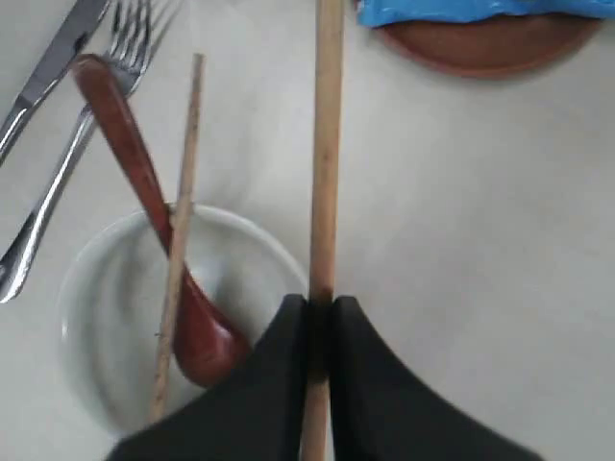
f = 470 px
How far does the wooden chopstick at x=326, y=145 lie from the point of view of this shot? Round it.
Answer: 11 cm
Is it the case that point x=223, y=221 is closer to the camera than point x=348, y=355?
Answer: No
Length of the straight line joining the wooden chopstick at x=326, y=145 and point x=373, y=23? Round it.
Answer: 16 cm
Distance of point x=575, y=100 from the lens? Round it.
Answer: 25 cm
Please report the distance between the lens and point x=473, y=88. Round it.
Answer: 26 cm
Give me the direct distance from point x=223, y=221 to point x=176, y=351. Round it.
Answer: 7 cm
How much is the distance from point x=149, y=68 to point x=575, y=100? Round it.
Answer: 23 cm
